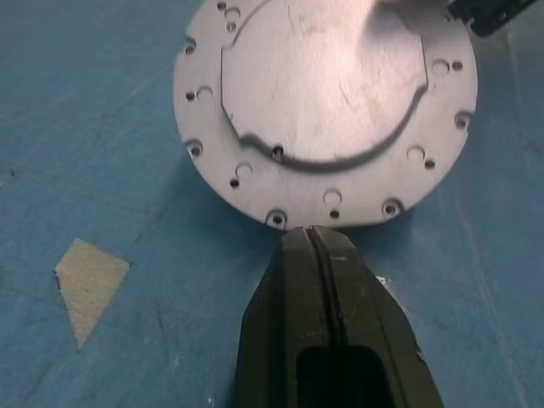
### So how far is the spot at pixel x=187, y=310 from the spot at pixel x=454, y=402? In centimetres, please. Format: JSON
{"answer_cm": 8.3}

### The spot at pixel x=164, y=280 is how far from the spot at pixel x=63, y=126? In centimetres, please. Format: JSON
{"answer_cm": 9.4}

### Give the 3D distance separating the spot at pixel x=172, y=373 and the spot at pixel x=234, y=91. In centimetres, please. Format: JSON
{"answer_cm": 8.8}

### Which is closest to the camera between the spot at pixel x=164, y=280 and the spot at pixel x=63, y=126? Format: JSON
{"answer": "spot at pixel x=164, y=280"}

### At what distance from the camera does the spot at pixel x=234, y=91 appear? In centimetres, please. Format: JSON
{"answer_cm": 11.1}

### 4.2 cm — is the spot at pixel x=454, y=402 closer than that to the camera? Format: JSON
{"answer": false}

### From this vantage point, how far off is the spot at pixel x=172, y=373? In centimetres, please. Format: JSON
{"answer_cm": 10.0}

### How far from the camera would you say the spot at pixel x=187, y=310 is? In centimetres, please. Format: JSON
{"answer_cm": 11.0}

